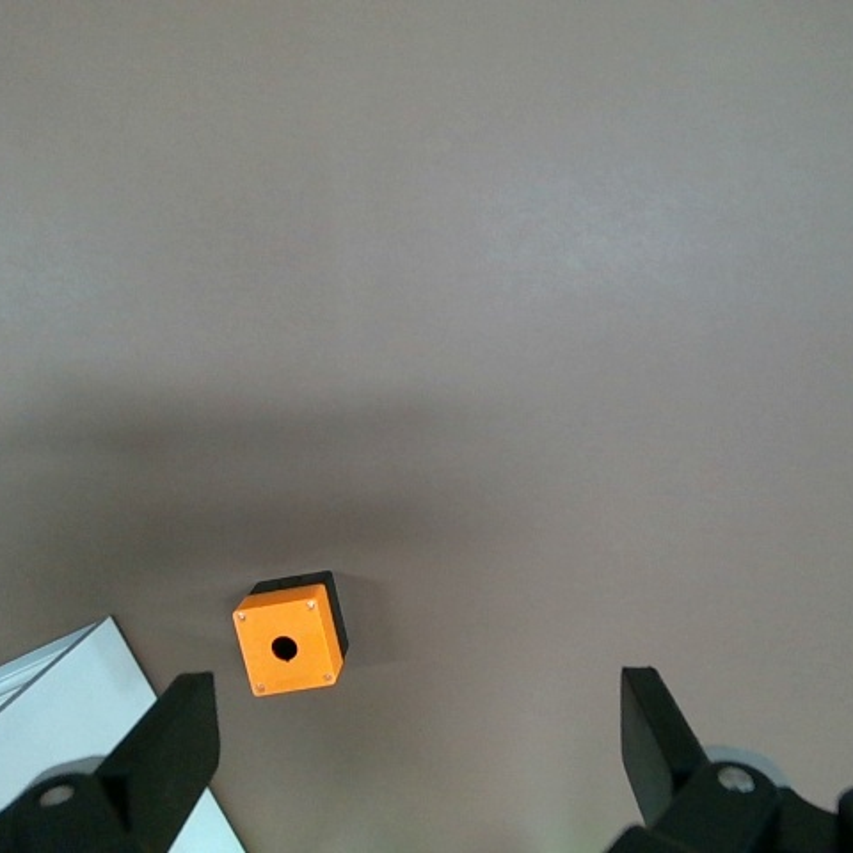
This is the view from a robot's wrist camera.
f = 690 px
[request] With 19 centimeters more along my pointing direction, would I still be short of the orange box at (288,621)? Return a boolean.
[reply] true
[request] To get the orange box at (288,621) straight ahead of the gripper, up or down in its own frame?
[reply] down
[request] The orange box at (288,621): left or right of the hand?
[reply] left
